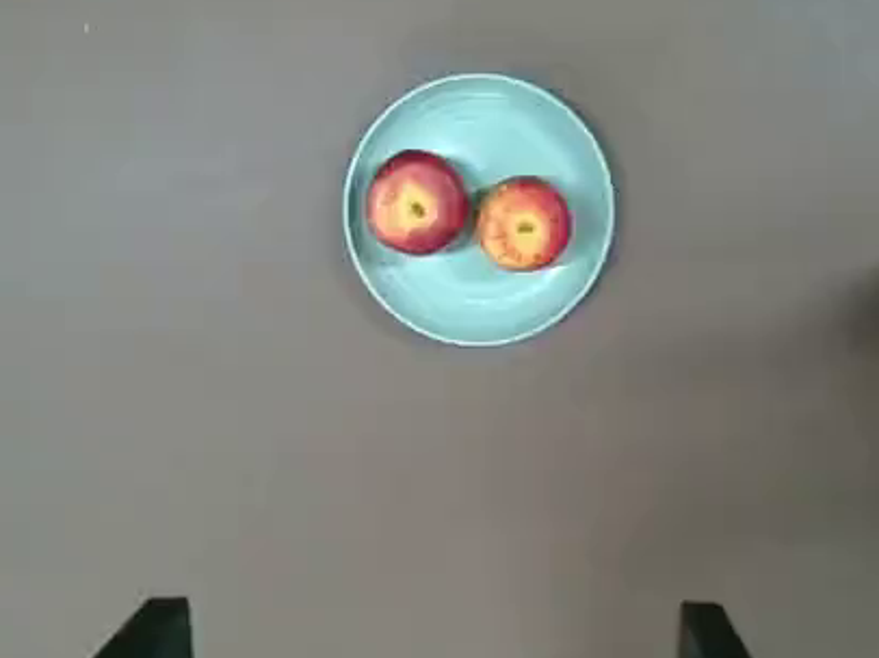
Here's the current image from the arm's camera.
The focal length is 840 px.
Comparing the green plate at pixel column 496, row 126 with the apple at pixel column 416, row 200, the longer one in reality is the green plate.
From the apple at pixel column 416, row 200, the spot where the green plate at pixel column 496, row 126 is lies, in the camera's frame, 2.2 inches right, 2.5 inches up and 2.2 inches forward.
